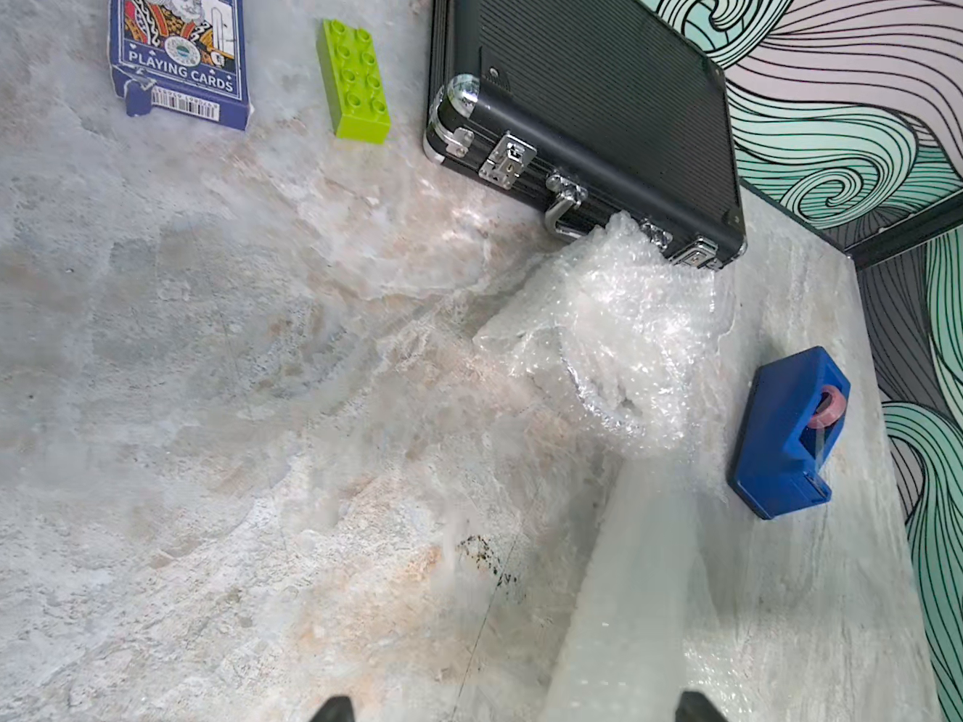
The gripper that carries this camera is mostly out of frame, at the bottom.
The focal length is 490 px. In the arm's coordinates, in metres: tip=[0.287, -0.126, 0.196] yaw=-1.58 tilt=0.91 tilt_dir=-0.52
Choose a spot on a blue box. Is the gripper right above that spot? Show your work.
Blue box: pixel (173, 29)
Spot straight below the gripper: (316, 630)
Offset right in the picture ≈ -0.108 m
Offset up in the picture ≈ 0.289 m
Picture right, in the arm's axes = (cos(yaw), sin(yaw)) = (cos(-1.58), sin(-1.58)) = (-0.009, -1.000)
Picture up, in the arm's axes = (-sin(yaw), cos(yaw)) = (1.000, -0.009)
Move = offset right × picture right + offset up × picture up = -0.108 × (-0.009, -1.000) + 0.289 × (1.000, -0.009) = (0.290, 0.105) m
Goal = tip + move = (0.287, -0.126) + (0.290, 0.105) = (0.577, -0.021) m
Length of the move = √(0.290² + 0.105²) = 0.308 m
Lined up (within 0.02 m)? 0.308 ≥ 0.02, so no
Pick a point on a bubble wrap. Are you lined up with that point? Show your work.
Bubble wrap: pixel (608, 325)
Spot straight below the gripper: (316, 630)
Offset right in the picture ≈ 0.139 m
Offset up in the picture ≈ 0.165 m
Picture right, in the arm's axes = (cos(yaw), sin(yaw)) = (cos(-1.58), sin(-1.58)) = (-0.009, -1.000)
Picture up, in the arm's axes = (-sin(yaw), cos(yaw)) = (1.000, -0.009)
Move = offset right × picture right + offset up × picture up = 0.139 × (-0.009, -1.000) + 0.165 × (1.000, -0.009) = (0.164, -0.140) m
Goal = tip + move = (0.287, -0.126) + (0.164, -0.140) = (0.451, -0.266) m
Length of the move = √(0.164² + (-0.140)²) = 0.216 m
Lined up (within 0.02 m)? 0.216 ≥ 0.02, so no
